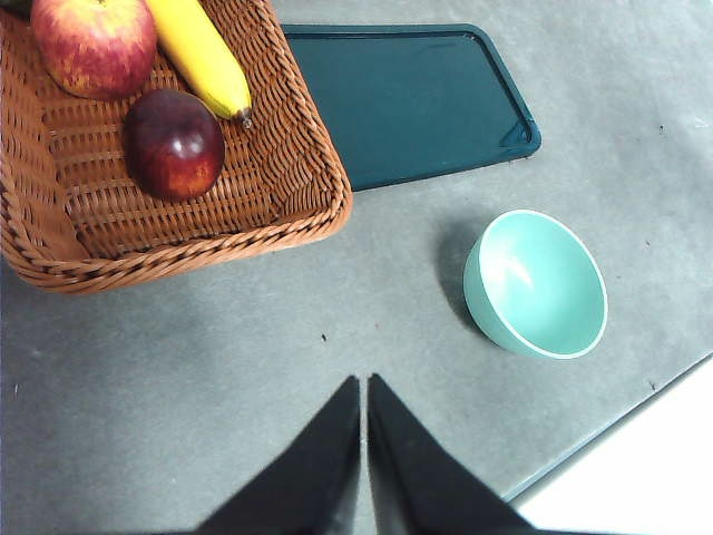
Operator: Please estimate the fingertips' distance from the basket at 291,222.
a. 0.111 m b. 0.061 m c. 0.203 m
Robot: c
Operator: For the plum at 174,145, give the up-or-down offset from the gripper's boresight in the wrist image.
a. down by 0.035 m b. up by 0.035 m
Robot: b
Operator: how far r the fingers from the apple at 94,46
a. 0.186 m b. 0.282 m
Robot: b
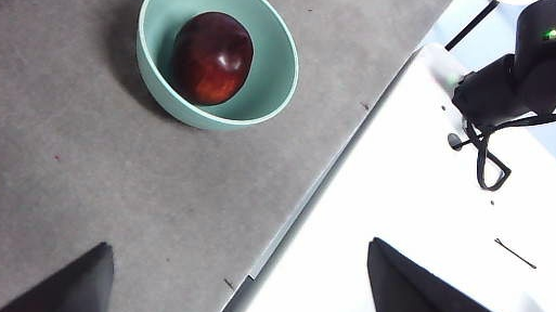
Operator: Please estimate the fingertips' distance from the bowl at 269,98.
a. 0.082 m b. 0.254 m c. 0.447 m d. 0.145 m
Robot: b
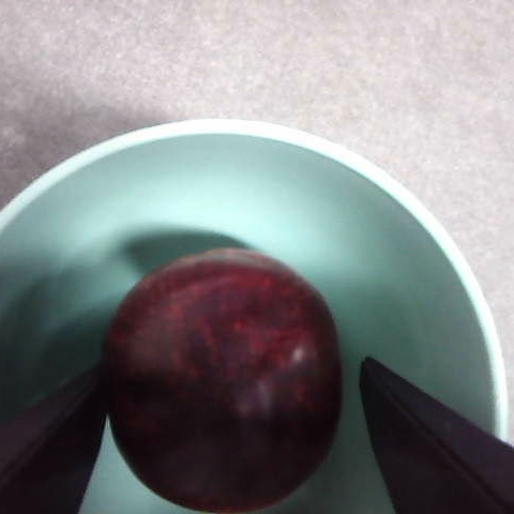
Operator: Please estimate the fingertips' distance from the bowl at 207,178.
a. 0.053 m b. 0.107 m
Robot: a
